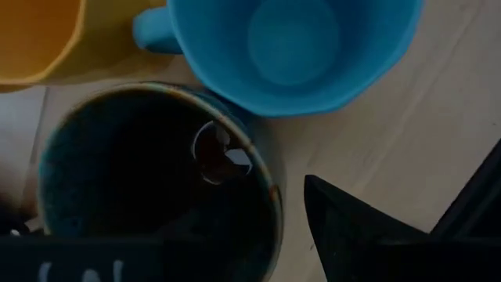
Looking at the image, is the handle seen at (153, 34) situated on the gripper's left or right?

left

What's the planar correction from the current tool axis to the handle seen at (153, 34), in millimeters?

54 millimeters left, 63 millimeters up

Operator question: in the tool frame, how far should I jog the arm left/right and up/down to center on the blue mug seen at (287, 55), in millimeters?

15 millimeters right, 53 millimeters up

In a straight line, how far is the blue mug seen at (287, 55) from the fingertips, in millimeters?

around 110 millimeters

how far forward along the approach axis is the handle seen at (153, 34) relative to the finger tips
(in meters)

around 0.026 meters

